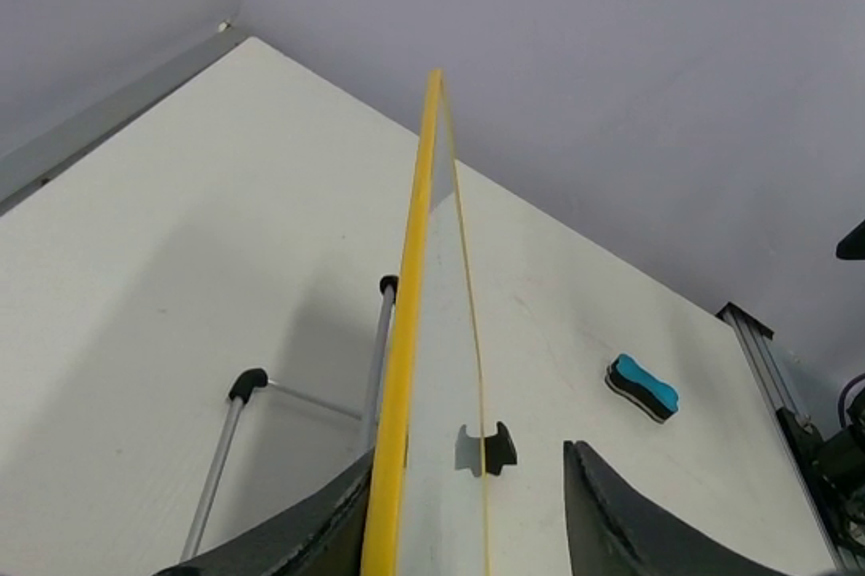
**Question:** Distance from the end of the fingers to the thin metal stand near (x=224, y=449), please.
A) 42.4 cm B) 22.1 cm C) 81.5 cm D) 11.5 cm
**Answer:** B

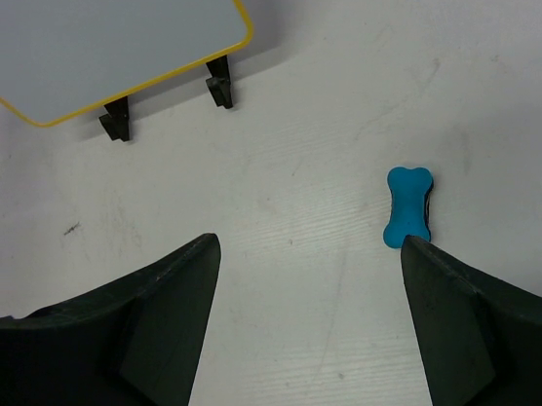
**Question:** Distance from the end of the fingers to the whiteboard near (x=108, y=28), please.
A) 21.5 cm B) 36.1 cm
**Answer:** B

